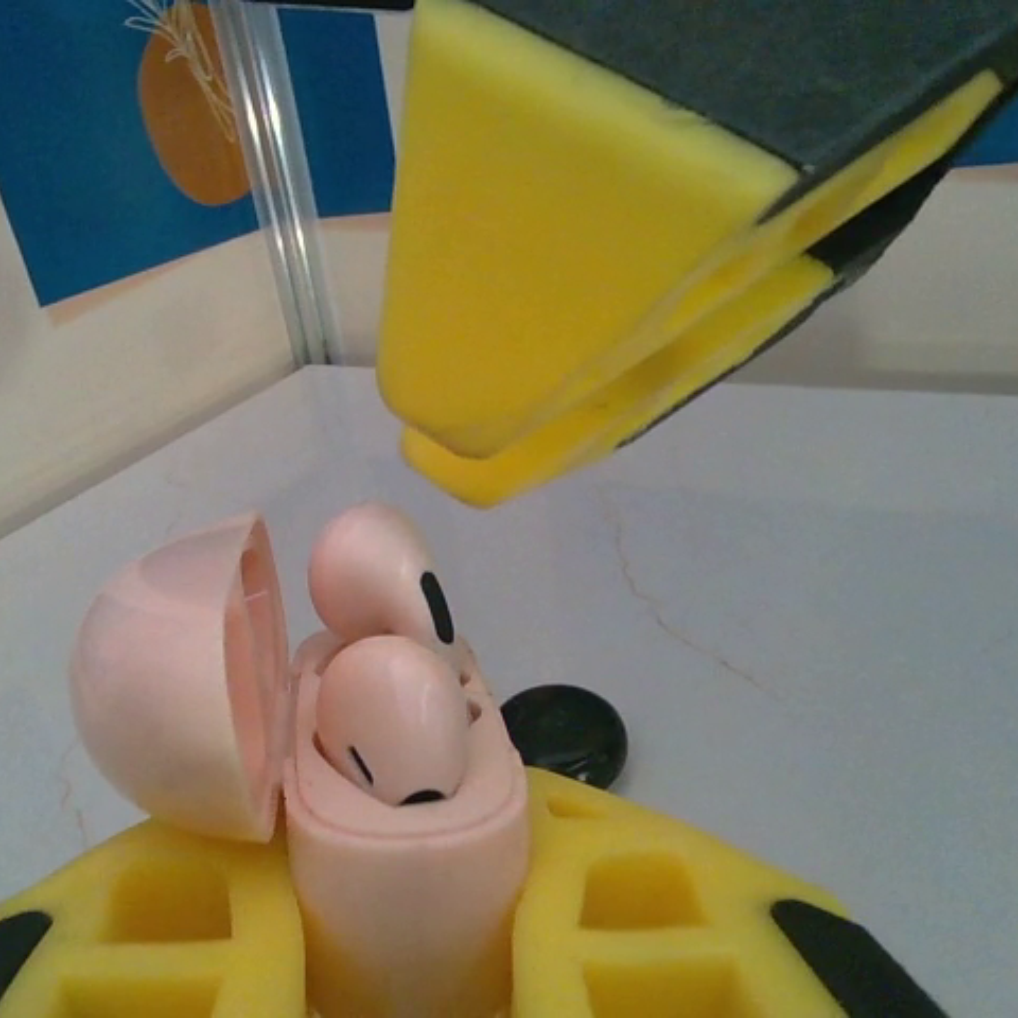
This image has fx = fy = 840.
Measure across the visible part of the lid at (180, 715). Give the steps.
Physical size ≈ 2.6 cm
Endpoints: (174, 542), (184, 828)
Apparent size = √((184 - 174)² + (828 - 542)²) = 286 px
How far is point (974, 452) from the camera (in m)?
0.451
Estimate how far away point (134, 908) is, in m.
0.072
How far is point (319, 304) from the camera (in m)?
0.823
